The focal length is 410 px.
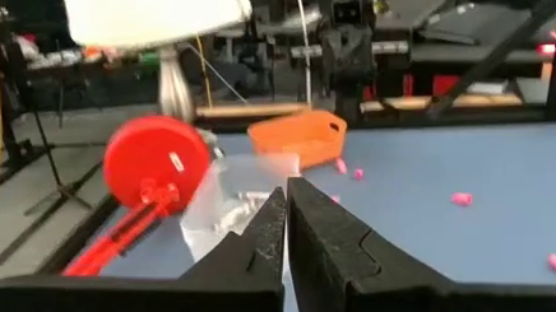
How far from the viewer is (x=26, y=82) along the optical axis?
2.162 metres

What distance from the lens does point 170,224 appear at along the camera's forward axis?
0.572m

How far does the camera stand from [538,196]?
0.568 meters

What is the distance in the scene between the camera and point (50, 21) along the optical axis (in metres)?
3.033

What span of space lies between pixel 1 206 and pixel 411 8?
237.2 centimetres

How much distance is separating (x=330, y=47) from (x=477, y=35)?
0.681 meters

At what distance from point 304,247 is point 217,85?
2.679 m

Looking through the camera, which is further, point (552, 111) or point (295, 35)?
point (295, 35)

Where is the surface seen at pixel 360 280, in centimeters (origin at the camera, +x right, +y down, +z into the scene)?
(1.2, 1.8, 6.3)

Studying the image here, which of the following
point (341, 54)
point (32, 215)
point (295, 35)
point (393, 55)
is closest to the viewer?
point (341, 54)

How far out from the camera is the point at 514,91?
997mm

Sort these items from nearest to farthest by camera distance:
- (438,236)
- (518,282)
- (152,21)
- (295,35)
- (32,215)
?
(518,282), (152,21), (438,236), (295,35), (32,215)

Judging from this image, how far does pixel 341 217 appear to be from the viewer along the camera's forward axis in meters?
0.086

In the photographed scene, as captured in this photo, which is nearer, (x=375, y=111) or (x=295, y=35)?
(x=375, y=111)

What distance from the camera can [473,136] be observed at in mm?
741

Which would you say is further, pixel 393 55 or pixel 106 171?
pixel 393 55

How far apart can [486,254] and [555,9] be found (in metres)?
0.460

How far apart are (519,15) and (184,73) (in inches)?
43.97

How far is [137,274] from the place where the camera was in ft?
1.598

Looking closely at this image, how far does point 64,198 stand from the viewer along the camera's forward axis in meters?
2.305

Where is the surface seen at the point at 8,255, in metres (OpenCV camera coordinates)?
(-1.275, 0.472, 1.862)

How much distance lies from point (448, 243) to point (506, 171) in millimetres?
205

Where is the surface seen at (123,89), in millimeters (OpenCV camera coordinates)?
(-1483, -633, 3800)
